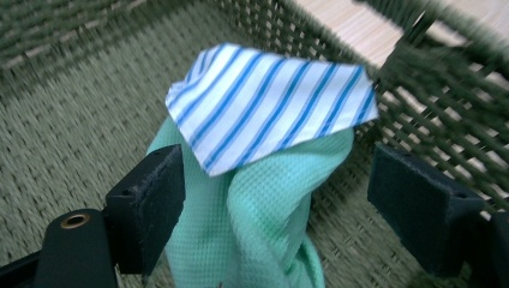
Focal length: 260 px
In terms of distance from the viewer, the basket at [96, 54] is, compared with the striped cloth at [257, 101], farther.
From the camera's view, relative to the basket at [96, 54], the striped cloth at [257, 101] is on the right.
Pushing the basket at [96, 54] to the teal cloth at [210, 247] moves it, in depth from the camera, closer
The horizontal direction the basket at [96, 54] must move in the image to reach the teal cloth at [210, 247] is right.
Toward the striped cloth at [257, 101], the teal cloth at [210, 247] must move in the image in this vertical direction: up.
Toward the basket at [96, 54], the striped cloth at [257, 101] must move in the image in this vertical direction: up.
